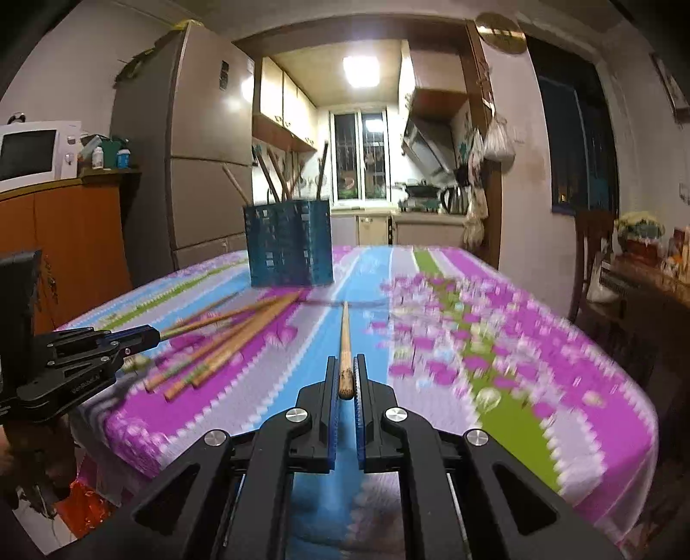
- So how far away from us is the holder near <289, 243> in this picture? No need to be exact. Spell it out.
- forty centimetres
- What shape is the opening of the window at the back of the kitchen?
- Rectangular
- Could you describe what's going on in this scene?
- A black gripper is holding a slim wooden stick above a table covered with a patterned cloth, where more sticks lie loose and others stand in a container. A second gripper reaches in from the left. Behind the table are a refrigerator, a microwave and a lit kitchen with a window.
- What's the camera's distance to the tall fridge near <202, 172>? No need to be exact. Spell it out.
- eighty-nine centimetres
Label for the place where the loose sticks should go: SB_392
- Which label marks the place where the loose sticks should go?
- SB_392
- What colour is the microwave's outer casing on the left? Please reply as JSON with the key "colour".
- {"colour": "white"}
